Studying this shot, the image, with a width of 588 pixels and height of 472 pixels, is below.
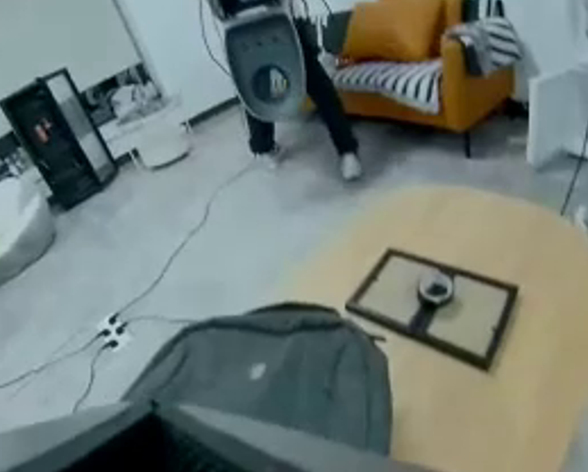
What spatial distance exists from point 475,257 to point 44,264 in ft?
6.993

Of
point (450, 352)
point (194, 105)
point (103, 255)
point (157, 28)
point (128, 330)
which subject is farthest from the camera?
point (194, 105)

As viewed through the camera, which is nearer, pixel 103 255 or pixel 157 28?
pixel 103 255

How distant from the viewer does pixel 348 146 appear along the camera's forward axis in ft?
5.229

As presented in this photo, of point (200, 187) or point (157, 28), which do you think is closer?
point (200, 187)

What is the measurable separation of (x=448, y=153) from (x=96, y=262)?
1847 mm

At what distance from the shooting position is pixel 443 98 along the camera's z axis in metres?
1.473

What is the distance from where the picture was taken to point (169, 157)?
2.454m

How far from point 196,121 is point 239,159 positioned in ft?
3.949

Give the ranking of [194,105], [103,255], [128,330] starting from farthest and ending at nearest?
[194,105] > [103,255] > [128,330]

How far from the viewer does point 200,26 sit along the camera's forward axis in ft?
8.837

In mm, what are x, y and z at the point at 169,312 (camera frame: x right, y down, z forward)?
(-463, 296, 1229)

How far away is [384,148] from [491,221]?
4.182ft

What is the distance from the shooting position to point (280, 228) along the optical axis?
1.501 metres

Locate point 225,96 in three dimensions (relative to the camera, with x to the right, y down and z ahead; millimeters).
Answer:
(-593, -1344, 3135)

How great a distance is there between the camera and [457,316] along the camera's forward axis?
0.483 metres

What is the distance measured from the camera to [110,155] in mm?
2521

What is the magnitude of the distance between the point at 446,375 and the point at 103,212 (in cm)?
223.5

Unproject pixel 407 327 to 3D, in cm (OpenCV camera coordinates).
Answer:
(15.9, 12.4, 48.5)

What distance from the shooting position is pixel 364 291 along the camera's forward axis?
0.558 m

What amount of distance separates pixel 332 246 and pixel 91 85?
2747 mm

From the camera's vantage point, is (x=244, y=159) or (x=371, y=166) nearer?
(x=371, y=166)

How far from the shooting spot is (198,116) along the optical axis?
3.048 metres
